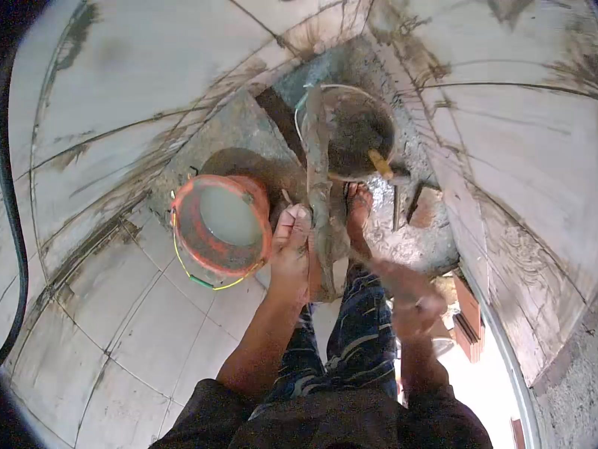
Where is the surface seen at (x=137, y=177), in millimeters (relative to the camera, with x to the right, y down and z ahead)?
(-481, -135, 546)

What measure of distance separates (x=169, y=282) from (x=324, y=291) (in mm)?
724

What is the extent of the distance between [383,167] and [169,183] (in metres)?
0.72

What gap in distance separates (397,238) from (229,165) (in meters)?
0.78

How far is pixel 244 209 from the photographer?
629 mm

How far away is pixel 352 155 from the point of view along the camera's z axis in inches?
28.63

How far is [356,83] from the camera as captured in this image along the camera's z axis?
2.304 ft

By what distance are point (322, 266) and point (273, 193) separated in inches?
16.45

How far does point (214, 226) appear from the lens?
25.62 inches

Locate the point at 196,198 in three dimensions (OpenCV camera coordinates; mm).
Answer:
(-302, -76, 628)

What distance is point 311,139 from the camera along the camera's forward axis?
34.4 centimetres

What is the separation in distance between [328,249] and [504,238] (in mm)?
421

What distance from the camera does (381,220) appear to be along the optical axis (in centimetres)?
96.5

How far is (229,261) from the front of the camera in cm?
65.8

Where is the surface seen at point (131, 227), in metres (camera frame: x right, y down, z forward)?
(-0.672, 0.011, 0.737)

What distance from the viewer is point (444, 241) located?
3.041ft

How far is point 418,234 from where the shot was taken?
3.146 ft
